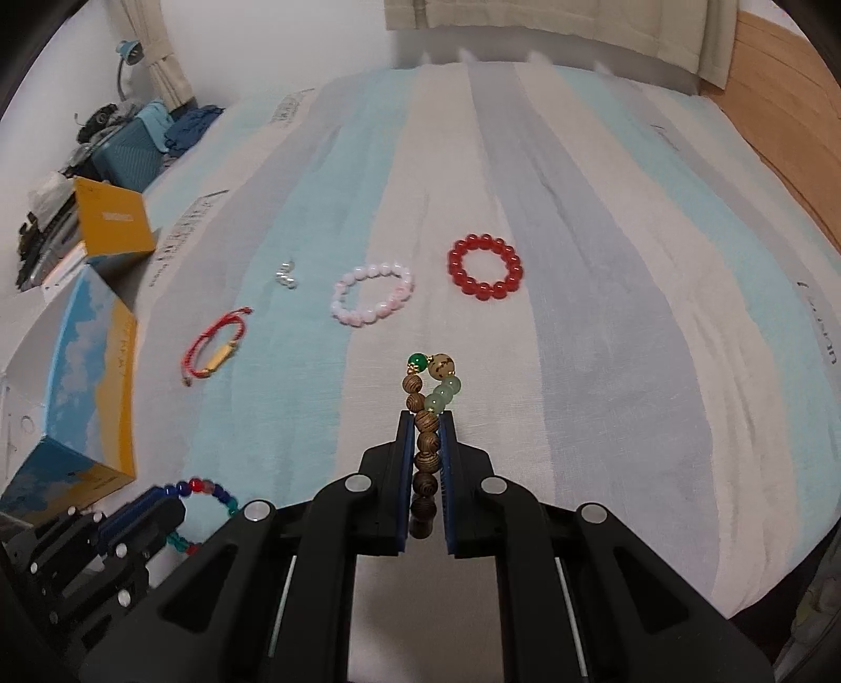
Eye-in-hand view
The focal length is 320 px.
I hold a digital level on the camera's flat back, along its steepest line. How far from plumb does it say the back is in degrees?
57°
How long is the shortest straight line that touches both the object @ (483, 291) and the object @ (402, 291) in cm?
3 centimetres
